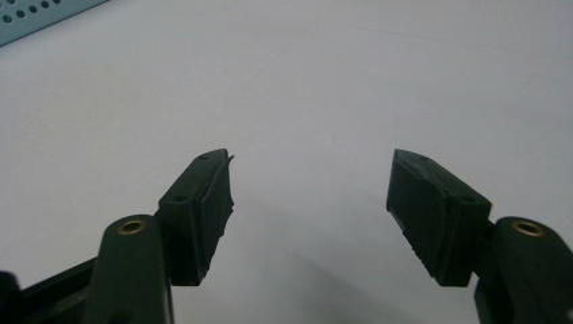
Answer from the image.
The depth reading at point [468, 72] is 8.6 inches.
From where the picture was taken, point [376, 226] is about 5.6 inches away.
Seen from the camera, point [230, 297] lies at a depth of 5.0 inches.
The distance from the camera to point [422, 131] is 7.2 inches.
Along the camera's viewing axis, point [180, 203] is 2.7 inches out.
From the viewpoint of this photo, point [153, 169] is 7.1 inches away.
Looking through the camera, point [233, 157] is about 7.1 inches away.
